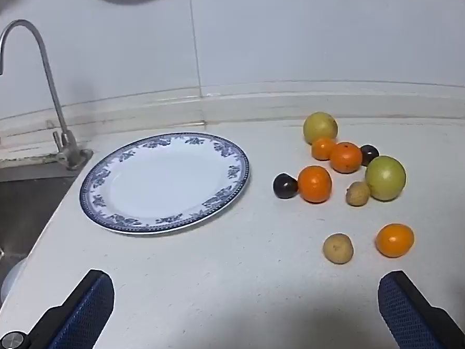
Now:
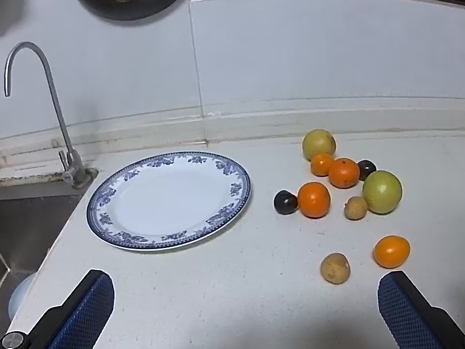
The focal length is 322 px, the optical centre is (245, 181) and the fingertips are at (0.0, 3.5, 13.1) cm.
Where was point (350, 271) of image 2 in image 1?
[353, 252]
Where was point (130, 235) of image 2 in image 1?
[123, 218]
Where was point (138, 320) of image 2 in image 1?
[129, 309]
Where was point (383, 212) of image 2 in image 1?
[386, 199]
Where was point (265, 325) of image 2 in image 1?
[262, 315]
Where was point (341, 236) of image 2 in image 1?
[342, 222]
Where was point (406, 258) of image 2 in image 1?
[410, 248]
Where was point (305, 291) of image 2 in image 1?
[303, 281]
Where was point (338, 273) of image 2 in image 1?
[341, 250]
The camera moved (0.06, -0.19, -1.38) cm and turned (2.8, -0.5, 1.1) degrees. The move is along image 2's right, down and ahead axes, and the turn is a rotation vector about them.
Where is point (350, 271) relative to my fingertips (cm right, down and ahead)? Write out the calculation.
Same point in image 1: (353, 252)
Lens distortion: small
Corrected for the turn = (353, 252) rotated by (-2.8, 0.5, -1.1) degrees = (359, 267)
Parallax in x = 359 − 350 = 9 px, too small to triangulate
Estimated depth ≈ 27.9 cm
Right of the camera ≈ 9.7 cm
Down from the camera ≈ 8.4 cm
Offset = (right, down, depth) − fingertips = (9.7, 8.4, 27.9) − (0.0, 3.5, 13.1) = (9.7, 4.9, 14.8) cm
Between the fingers? no
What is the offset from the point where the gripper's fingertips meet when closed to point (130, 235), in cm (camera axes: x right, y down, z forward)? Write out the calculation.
Same point in image 1: (123, 218)
Lens distortion: small
Corrected for the turn = (123, 218) rotated by (-2.8, 0.5, -1.1) degrees = (126, 236)
Parallax in x = 126 − 130 = -4 px, too small to triangulate
Estimated depth ≈ 34.5 cm
Right of the camera ≈ -13.1 cm
Down from the camera ≈ 6.1 cm
Offset = (right, down, depth) − fingertips = (-13.1, 6.1, 34.5) − (0.0, 3.5, 13.1) = (-13.1, 2.6, 21.4) cm
Between the fingers? no
